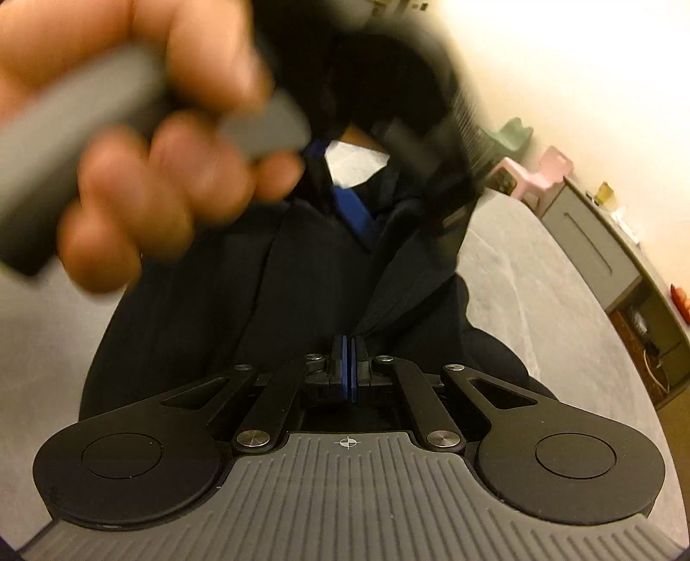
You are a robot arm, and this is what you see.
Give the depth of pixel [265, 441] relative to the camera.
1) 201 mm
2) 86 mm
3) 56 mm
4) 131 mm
3)

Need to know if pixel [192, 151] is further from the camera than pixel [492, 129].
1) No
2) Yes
1)

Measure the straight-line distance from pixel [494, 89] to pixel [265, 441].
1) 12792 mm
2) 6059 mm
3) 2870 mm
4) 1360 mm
3)

